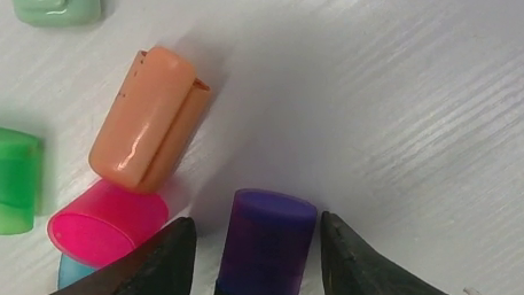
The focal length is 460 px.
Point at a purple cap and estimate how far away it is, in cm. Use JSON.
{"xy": [272, 223], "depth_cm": 13.5}
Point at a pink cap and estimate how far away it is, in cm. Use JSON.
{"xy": [108, 222], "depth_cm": 12.1}
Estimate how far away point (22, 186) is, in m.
0.139
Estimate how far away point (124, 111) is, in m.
0.125
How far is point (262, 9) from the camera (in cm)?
13.1
